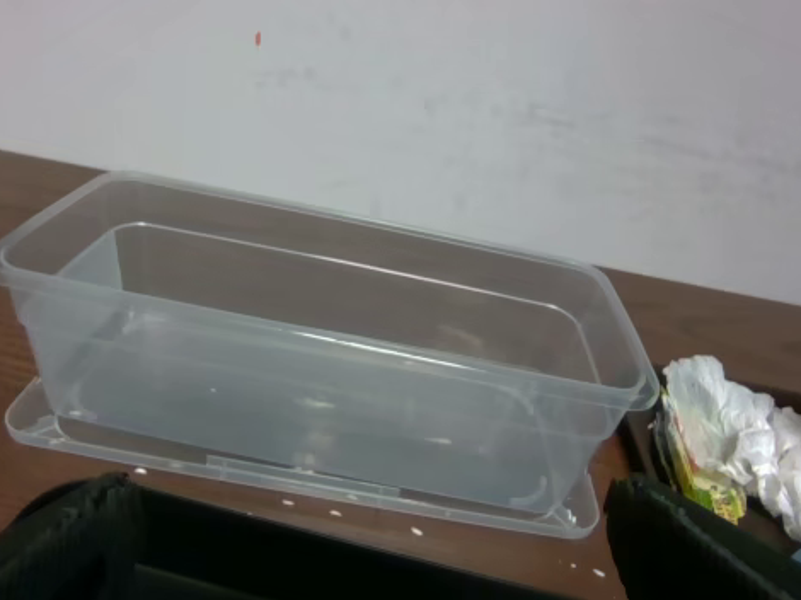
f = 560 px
Q1. Does moving the tissue to the image centre require decreasing its x-coordinate?
A1. Yes.

Q2. In the camera view, is neither 'the gripper is left of the tissue' nor 'the tissue is right of the gripper' false?
A2. Yes.

